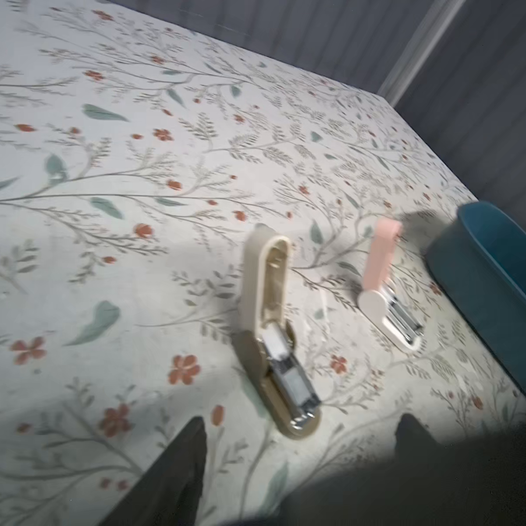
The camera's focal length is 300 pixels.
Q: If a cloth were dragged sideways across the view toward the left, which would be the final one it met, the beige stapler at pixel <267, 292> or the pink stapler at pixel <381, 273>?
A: The beige stapler
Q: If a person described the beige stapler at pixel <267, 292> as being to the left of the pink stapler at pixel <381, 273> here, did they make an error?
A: No
